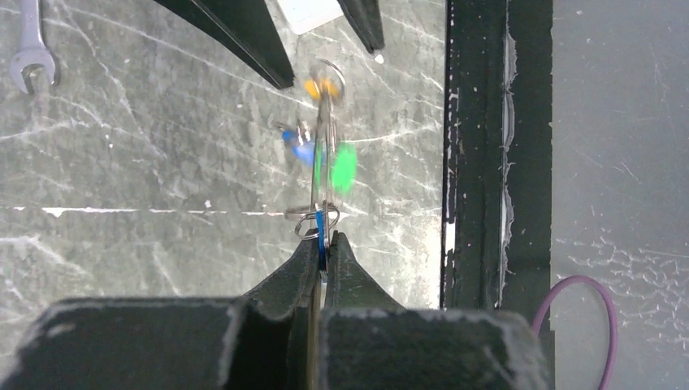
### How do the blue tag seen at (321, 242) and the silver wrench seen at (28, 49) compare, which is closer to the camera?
the blue tag

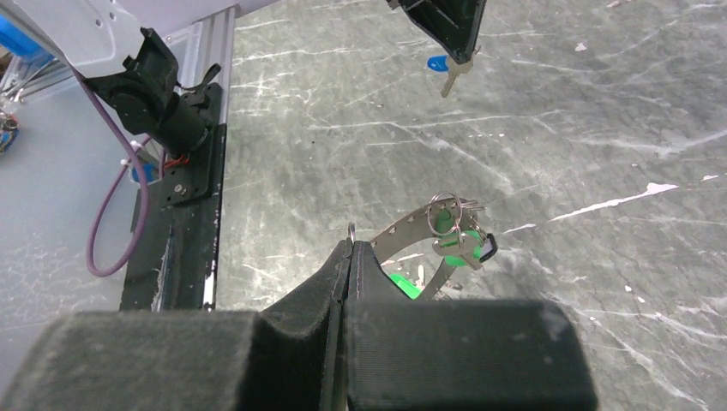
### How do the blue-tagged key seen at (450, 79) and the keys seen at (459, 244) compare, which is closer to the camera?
the keys

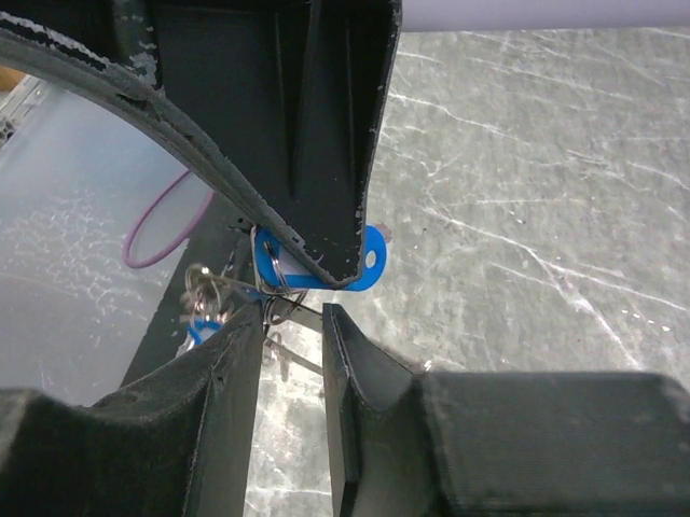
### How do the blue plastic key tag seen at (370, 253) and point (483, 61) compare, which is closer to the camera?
the blue plastic key tag seen at (370, 253)

